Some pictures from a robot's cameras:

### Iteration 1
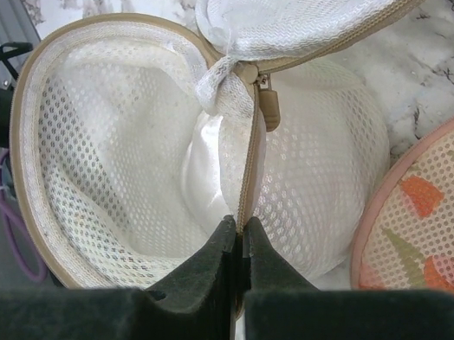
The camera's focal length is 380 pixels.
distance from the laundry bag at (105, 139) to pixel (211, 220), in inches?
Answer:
About 3.1 inches.
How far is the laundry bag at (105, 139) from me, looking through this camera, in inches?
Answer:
About 9.0 inches.

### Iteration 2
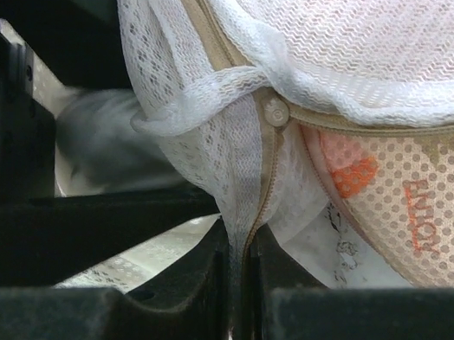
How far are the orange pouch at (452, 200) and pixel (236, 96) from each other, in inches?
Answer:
About 2.5 inches.
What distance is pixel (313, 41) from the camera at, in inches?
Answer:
About 4.0 inches.
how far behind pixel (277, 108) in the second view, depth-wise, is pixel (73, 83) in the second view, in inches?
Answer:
About 1.4 inches.

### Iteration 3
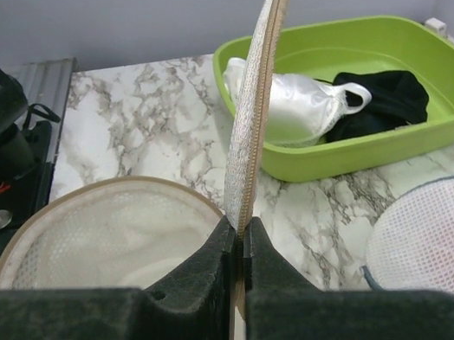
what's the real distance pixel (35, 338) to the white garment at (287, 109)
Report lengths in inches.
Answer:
About 17.8 inches.
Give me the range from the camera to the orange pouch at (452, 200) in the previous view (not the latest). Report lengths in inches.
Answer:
About 3.7 inches.
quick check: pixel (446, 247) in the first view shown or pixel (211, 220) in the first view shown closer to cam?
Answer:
Pixel (446, 247) in the first view shown.

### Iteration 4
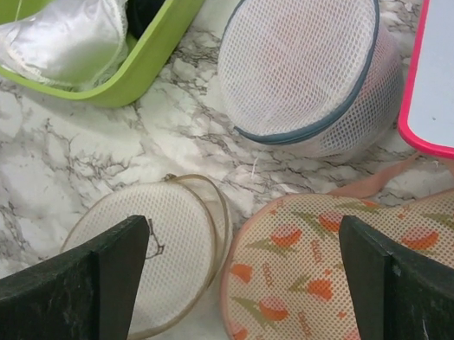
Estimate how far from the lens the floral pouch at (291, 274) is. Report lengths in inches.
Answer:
About 13.3 inches.
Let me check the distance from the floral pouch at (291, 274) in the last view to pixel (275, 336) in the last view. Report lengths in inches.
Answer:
About 2.3 inches.
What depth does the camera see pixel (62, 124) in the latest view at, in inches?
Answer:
About 20.4 inches.
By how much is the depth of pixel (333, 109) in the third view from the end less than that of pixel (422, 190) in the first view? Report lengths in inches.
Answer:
3.1 inches.
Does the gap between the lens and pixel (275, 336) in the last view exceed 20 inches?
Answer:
No.
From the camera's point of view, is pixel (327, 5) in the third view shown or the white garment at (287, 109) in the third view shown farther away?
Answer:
Pixel (327, 5) in the third view shown.
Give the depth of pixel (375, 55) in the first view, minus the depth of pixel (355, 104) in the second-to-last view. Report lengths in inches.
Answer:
-9.6 inches.
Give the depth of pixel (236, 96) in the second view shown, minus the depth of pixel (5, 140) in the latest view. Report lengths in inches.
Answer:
-17.2 inches.
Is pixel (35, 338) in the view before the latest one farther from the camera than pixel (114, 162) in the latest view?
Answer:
No.
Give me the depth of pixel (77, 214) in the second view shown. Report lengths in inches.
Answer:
About 3.7 inches.
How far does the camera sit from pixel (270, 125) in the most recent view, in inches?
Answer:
About 12.4 inches.
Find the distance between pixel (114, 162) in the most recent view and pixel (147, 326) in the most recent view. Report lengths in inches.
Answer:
About 8.3 inches.
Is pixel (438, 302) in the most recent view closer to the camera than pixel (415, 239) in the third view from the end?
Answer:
Yes.
